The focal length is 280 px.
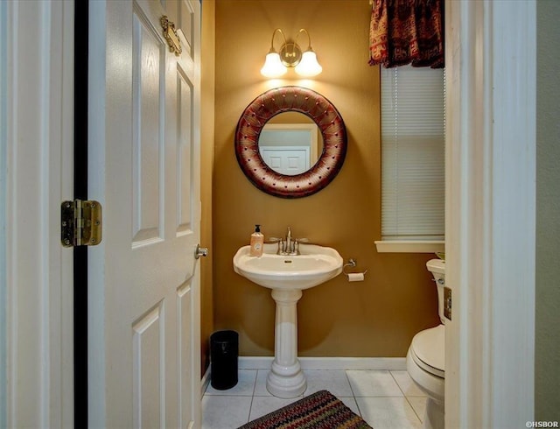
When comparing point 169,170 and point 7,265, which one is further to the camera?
point 169,170

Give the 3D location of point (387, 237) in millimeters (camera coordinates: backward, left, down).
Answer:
(-1921, -729, 158)

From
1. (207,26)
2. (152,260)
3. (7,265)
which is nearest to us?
(7,265)

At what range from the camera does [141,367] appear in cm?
75

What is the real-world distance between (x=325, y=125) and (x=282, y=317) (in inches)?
48.9

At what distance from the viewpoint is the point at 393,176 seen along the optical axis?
191 cm

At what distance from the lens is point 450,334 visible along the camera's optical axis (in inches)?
21.0

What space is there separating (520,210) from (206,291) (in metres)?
1.64

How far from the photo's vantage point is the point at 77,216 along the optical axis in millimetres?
539

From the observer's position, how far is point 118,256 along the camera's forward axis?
0.64 m

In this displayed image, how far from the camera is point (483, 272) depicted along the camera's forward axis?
0.46m

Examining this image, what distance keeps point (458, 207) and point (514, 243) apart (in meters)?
0.10

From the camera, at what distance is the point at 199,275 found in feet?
4.03

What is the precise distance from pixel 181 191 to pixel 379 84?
157 centimetres

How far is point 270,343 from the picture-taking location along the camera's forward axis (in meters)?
1.92

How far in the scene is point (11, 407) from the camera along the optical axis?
1.39ft

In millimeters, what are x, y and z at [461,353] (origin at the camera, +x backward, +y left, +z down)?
(-494, -318, 243)

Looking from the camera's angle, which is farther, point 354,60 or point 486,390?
point 354,60

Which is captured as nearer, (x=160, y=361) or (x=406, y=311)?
(x=160, y=361)

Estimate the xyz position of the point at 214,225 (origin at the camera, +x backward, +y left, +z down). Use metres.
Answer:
(-1.92, 0.44, 0.07)

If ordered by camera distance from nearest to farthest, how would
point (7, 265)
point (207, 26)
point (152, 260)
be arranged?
point (7, 265) → point (152, 260) → point (207, 26)

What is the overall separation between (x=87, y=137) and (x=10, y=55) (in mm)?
185

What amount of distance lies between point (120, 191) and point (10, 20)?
1.07 ft
